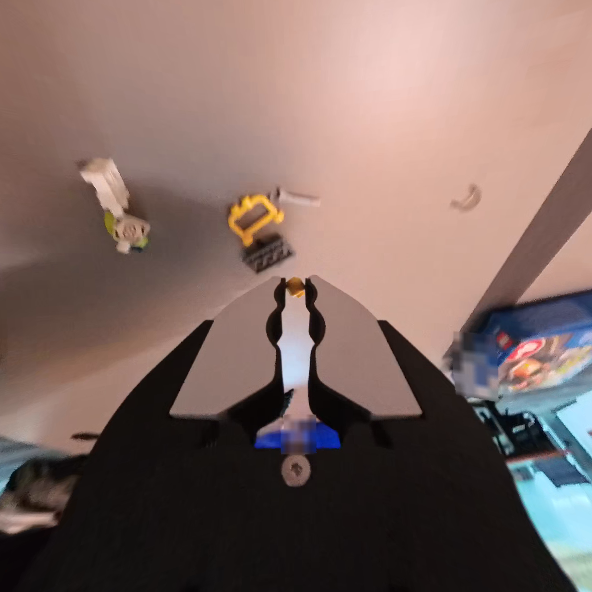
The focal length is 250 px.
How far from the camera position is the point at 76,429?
32.7 centimetres

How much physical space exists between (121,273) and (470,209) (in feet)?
0.770

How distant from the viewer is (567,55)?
0.372 feet

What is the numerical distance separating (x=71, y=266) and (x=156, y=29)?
0.433 feet

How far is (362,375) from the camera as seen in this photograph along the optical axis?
74 millimetres

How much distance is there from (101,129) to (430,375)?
0.523 ft

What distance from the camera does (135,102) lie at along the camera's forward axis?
0.102 m

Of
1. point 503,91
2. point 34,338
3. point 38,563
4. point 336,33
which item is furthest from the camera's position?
point 34,338

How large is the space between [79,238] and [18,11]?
0.295 ft

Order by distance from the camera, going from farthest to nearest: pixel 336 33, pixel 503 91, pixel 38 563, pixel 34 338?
pixel 34 338
pixel 503 91
pixel 336 33
pixel 38 563

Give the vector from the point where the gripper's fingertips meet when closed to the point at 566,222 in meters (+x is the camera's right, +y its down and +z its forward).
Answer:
(0.207, -0.048, 0.046)

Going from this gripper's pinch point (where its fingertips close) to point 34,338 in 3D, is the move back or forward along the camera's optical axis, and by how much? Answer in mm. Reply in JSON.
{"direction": "forward", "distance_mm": 47}

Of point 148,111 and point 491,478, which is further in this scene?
point 148,111

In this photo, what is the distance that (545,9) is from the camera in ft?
0.332

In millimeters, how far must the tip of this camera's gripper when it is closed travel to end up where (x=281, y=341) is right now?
123

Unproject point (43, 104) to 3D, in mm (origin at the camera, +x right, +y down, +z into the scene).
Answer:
(-100, -76, 98)

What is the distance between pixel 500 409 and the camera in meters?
3.494

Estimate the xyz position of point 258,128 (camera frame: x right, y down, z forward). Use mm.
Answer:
(-17, -78, 115)

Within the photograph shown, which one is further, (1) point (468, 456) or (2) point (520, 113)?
(2) point (520, 113)

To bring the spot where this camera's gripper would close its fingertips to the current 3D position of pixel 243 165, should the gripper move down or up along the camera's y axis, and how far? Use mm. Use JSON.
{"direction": "up", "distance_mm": 58}

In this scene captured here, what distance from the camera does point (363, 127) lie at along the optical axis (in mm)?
122

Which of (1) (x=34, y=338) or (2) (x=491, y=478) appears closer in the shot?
(2) (x=491, y=478)

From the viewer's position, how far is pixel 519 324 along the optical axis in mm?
251

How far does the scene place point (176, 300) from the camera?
0.612 feet

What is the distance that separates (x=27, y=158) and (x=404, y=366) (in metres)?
0.176

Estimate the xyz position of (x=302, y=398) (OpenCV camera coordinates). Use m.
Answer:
(0.010, 0.158, 0.382)

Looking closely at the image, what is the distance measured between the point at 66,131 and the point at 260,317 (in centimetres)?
11.4
